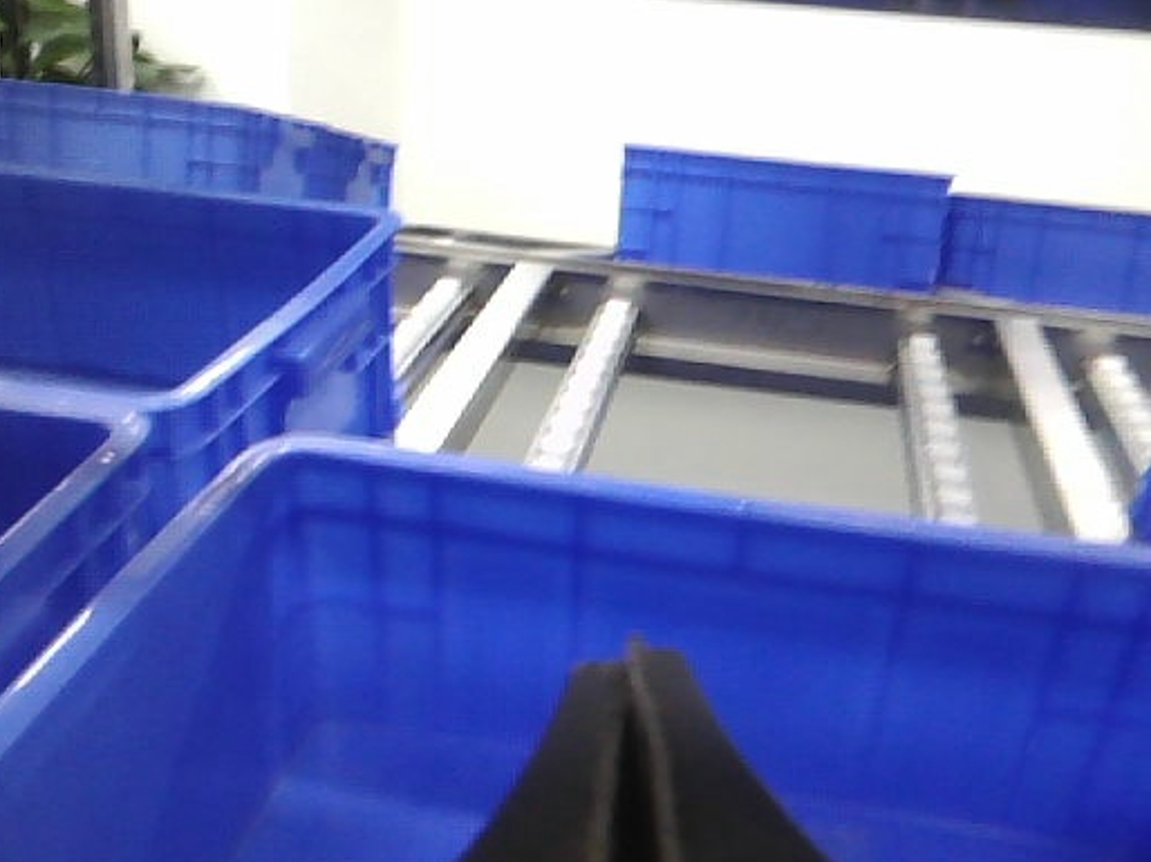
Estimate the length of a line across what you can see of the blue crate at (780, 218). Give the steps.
Actual span ~ 42.5 cm
Edge pixels: (620, 203), (941, 235)
Span in pixels = sqrt((941 - 620)**2 + (235 - 203)**2) = 323 px
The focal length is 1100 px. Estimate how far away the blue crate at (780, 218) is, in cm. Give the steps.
Depth = focal length * actual span / span in pixels = 1100 * 42.5 / 323 = 144.7 cm
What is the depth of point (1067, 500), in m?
0.75
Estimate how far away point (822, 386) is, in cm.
110.6
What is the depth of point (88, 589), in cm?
45.0
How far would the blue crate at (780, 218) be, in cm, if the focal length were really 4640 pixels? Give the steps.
Depth = focal length * actual span / span in pixels = 4640 * 42.5 / 323 = 610.5 cm
